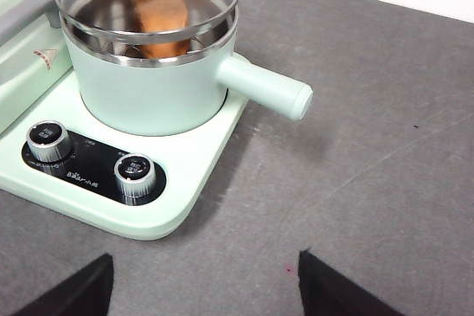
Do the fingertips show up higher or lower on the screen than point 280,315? higher
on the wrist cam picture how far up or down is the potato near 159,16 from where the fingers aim 7.5 centimeters up
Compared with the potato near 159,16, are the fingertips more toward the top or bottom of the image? bottom
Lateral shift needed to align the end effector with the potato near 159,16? 3.8 centimeters left
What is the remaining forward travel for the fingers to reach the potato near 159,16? 25.4 centimeters
